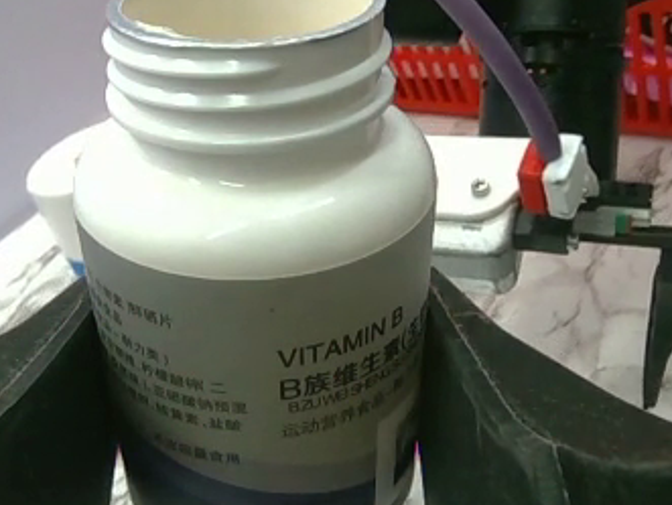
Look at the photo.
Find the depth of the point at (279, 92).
87 mm
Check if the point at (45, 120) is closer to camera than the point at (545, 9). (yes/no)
no
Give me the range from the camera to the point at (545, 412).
83 mm
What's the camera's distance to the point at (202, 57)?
84 mm
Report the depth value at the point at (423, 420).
128 mm
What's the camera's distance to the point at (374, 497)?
122 mm
